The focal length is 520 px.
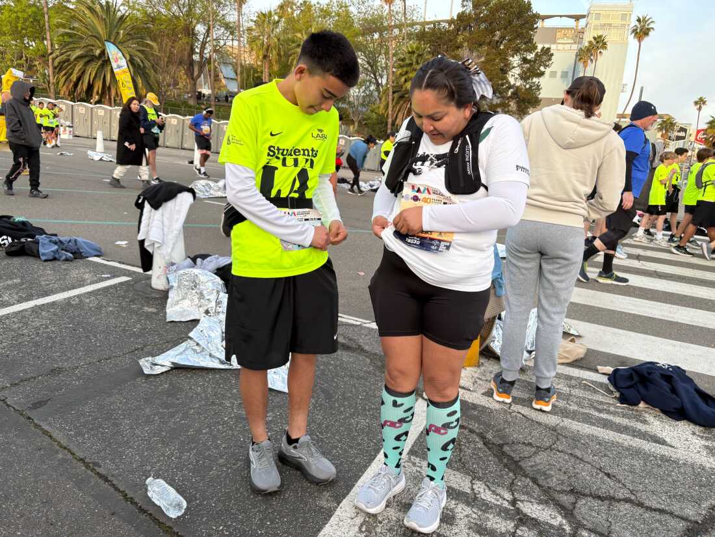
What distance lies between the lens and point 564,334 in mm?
5043

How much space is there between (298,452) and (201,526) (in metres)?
0.54

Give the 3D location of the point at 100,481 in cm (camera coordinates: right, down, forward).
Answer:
(-119, 99, 242)

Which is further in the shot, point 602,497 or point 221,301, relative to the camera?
point 221,301

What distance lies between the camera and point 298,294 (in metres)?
2.35

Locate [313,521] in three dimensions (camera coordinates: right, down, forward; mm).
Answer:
(-191, 1099, 2273)

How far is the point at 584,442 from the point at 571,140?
181 cm

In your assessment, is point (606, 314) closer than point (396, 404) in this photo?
No

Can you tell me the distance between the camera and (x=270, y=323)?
229cm

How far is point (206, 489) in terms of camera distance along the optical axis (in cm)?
243

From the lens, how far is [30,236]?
239 inches

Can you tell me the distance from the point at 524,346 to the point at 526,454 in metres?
0.77

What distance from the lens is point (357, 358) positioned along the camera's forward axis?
4.04 m

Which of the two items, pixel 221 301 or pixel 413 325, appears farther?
pixel 221 301

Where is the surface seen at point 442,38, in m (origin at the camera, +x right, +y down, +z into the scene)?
(6.59, -17.86, 40.50)

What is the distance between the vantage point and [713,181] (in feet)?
29.2

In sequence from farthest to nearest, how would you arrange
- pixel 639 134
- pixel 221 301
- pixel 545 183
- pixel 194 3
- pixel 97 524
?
pixel 194 3, pixel 639 134, pixel 221 301, pixel 545 183, pixel 97 524

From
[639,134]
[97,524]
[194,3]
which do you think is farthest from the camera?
[194,3]

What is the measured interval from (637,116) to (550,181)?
126 inches

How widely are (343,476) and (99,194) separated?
973 cm

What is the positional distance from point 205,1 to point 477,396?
56992 mm

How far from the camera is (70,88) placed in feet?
131

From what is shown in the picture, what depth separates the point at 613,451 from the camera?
3.05 meters
